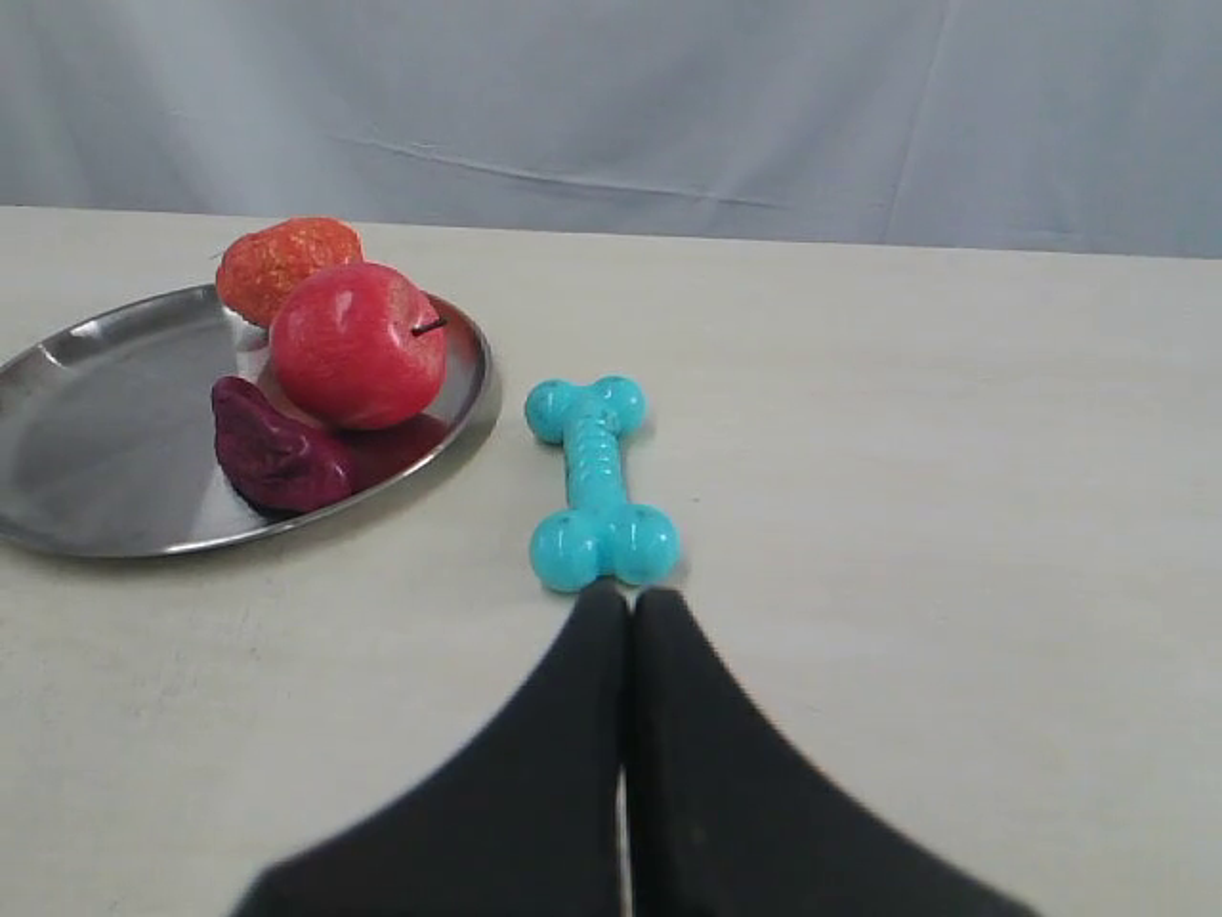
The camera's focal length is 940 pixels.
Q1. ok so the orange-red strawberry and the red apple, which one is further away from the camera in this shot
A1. The orange-red strawberry.

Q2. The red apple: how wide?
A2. 81 mm.

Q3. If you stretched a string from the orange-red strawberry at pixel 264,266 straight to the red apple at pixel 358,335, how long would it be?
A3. 122 mm.

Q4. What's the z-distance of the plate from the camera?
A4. 459 mm.

